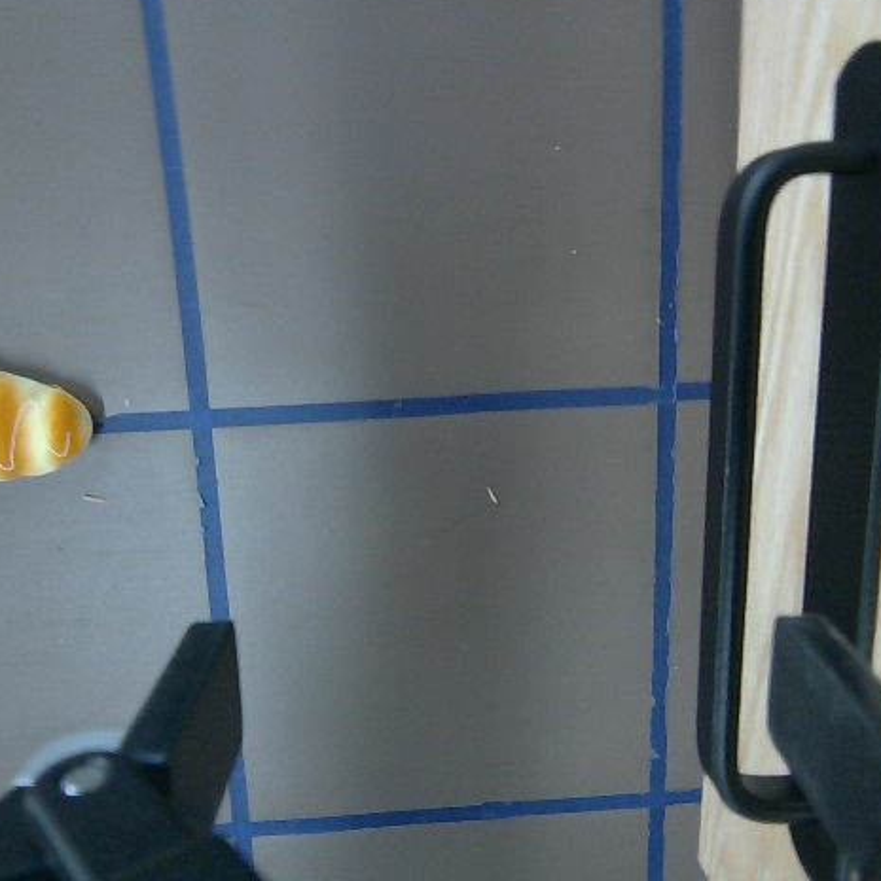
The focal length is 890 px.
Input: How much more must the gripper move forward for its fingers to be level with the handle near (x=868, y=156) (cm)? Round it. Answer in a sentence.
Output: The along-axis distance from the fingertips to the handle near (x=868, y=156) works out to 8 centimetres.
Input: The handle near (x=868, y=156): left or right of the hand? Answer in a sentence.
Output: In the photo, the handle near (x=868, y=156) is found to the right of the gripper.
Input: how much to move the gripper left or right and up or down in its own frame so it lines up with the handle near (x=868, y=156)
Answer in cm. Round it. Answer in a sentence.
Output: The alignment correction needed for the handle near (x=868, y=156) in the gripper frame is 9 centimetres right and 9 centimetres up.
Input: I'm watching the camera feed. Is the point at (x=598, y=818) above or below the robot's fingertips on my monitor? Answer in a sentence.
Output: In the image, the point at (x=598, y=818) is below the robot's fingertips.
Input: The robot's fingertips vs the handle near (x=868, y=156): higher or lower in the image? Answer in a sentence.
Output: In the image, the robot's fingertips appear lower than the handle near (x=868, y=156).
